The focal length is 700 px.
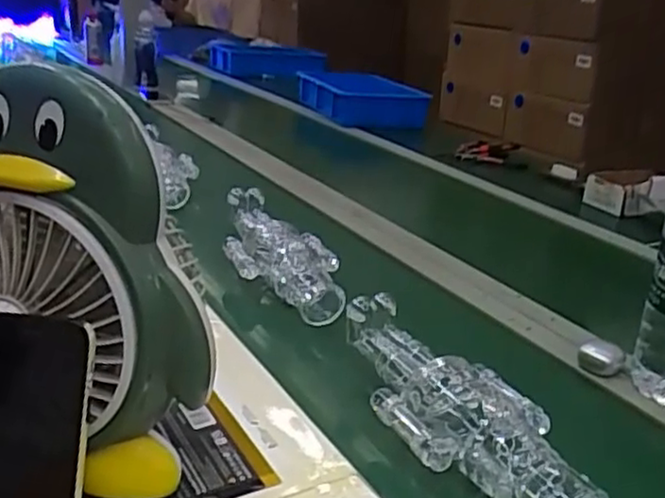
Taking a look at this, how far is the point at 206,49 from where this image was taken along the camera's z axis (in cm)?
280.9

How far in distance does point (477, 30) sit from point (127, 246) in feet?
7.014

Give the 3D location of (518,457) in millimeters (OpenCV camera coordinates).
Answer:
(139, 157, 517)

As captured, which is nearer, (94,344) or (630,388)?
(94,344)

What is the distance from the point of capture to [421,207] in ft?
4.659

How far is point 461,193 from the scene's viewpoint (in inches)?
53.86

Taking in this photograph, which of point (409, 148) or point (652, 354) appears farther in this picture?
point (409, 148)

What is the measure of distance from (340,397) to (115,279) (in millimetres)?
308

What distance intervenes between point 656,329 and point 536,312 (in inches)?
6.64

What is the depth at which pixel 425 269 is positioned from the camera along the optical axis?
0.949 meters

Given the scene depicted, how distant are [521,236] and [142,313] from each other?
38.34 inches

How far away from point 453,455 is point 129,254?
28.4 cm

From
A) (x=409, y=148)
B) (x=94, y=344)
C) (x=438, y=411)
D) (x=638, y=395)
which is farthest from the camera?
(x=409, y=148)

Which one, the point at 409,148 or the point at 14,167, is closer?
the point at 14,167

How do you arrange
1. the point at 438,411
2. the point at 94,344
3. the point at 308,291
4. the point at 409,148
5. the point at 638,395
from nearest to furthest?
1. the point at 94,344
2. the point at 438,411
3. the point at 638,395
4. the point at 308,291
5. the point at 409,148

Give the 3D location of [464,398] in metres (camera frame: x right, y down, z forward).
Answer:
(0.108, 0.122, 0.566)

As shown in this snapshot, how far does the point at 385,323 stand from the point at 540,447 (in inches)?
8.61

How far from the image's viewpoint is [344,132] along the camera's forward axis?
1861mm

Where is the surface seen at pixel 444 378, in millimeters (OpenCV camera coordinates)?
(94, 109, 581)

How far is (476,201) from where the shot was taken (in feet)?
4.447

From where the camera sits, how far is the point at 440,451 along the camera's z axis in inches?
21.34

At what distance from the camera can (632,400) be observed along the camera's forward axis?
69.0cm

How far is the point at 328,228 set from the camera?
1108 mm
